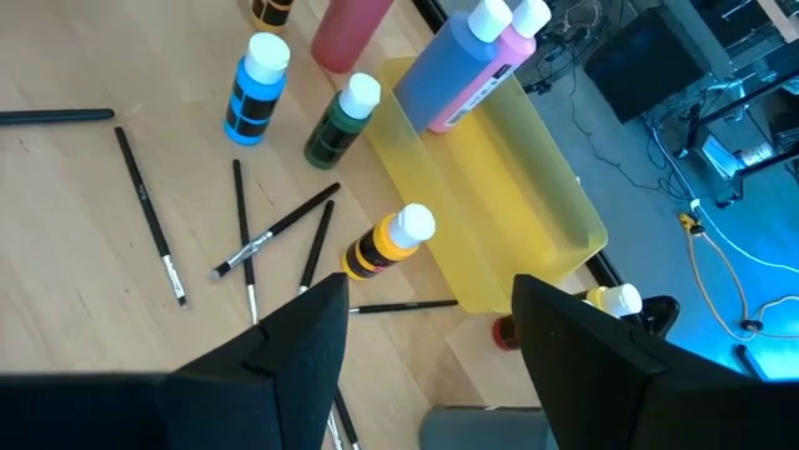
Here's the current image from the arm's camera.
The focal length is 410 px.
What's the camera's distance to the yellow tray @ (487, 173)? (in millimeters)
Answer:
I'd estimate 481 millimeters.
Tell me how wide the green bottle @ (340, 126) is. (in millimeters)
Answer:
About 31 millimeters, judging by the image.
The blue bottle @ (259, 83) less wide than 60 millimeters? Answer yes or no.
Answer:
yes
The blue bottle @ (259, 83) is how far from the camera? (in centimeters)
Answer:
Its depth is about 28.0 centimeters.
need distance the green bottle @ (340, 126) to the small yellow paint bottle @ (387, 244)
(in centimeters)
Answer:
About 10.3 centimeters apart.
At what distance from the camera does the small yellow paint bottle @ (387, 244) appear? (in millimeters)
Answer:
About 288 millimeters from the camera.
